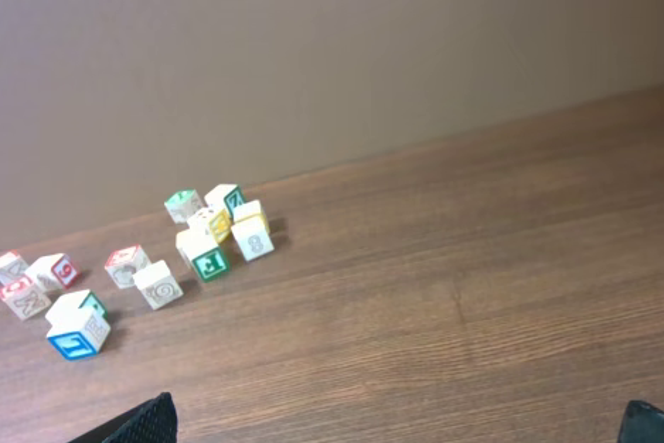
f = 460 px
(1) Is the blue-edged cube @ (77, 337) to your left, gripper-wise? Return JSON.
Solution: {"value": true}
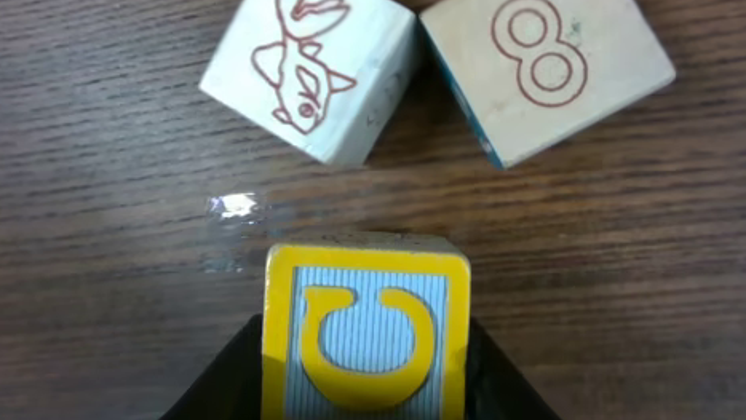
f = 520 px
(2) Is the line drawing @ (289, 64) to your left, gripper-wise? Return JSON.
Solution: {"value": true}
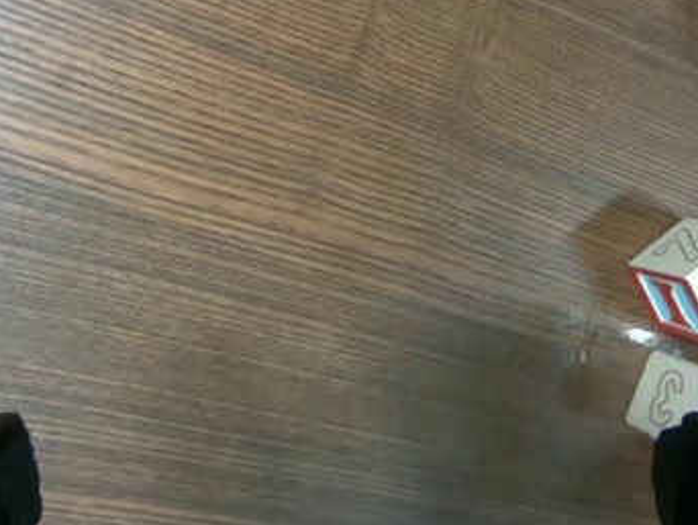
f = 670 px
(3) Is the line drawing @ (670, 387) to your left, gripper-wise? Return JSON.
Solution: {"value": false}
